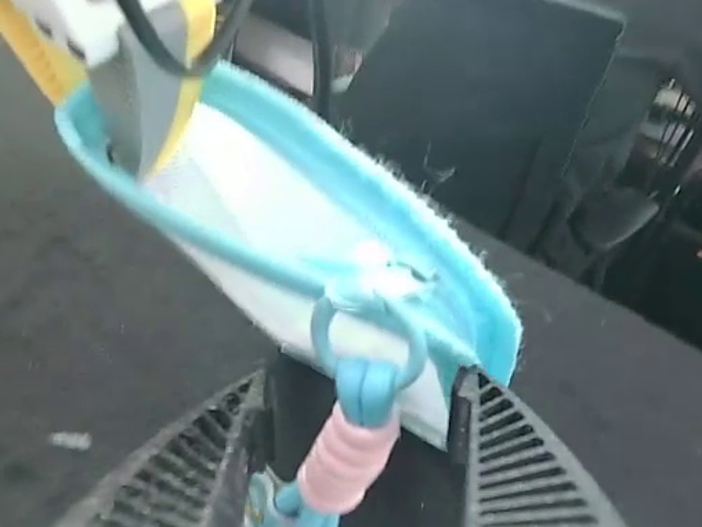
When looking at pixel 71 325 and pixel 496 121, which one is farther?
pixel 496 121

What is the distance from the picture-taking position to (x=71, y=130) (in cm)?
15.5

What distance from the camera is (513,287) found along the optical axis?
0.43m

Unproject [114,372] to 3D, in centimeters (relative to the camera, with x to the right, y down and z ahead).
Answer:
(-11.0, 5.1, 28.7)

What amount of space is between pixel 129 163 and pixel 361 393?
92 millimetres

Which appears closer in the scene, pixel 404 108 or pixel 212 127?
pixel 212 127

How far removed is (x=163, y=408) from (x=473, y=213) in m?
0.56

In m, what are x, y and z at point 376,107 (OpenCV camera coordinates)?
(0.032, -0.196, 0.795)

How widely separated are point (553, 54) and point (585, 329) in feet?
1.17

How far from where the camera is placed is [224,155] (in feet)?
0.53

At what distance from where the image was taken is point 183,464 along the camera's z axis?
98 mm

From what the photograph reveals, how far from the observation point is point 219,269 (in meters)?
0.14

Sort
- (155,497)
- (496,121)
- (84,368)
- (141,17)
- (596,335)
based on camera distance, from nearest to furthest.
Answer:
(155,497) → (141,17) → (84,368) → (596,335) → (496,121)

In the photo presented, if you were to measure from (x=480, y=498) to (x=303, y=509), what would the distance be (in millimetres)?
55

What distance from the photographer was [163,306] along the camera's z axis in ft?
1.09

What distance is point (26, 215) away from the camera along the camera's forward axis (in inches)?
14.48

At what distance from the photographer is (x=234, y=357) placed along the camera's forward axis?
0.31m

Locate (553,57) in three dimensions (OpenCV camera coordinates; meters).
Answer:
(0.205, -0.209, 0.655)

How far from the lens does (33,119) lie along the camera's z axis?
1.532 feet

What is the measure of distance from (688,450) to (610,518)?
0.30 metres

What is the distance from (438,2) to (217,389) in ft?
1.85

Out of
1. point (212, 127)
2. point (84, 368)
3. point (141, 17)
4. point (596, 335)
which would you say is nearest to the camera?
point (141, 17)

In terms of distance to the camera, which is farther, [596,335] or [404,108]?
[404,108]
